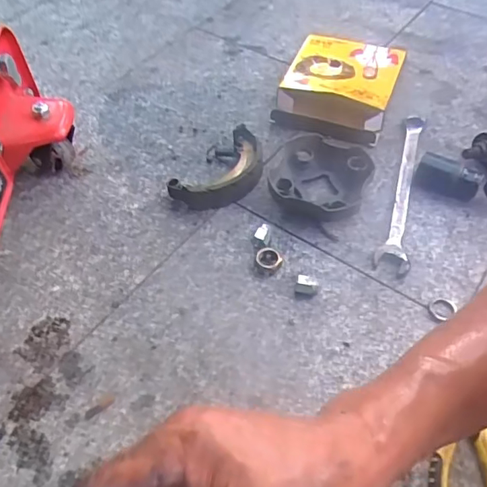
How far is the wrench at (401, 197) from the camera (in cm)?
63.9
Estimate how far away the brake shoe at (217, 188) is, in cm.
64.4
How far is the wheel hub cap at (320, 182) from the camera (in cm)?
63.2
